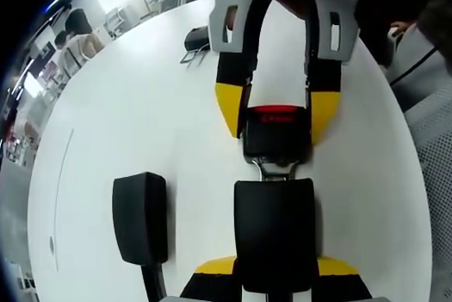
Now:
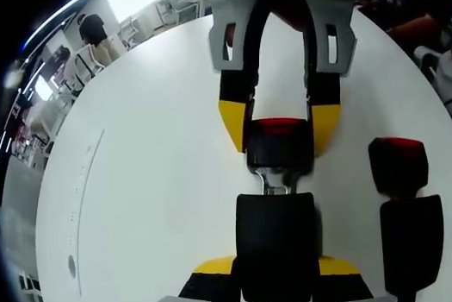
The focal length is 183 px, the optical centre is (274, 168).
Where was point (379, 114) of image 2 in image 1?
[274, 88]
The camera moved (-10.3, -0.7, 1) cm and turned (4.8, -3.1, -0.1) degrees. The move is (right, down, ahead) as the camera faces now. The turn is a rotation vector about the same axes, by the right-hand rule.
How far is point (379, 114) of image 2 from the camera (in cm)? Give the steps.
Match in image 1: (274, 88)
Lens distortion: too large to triangulate
Depth by eye ≈ 16.8 cm
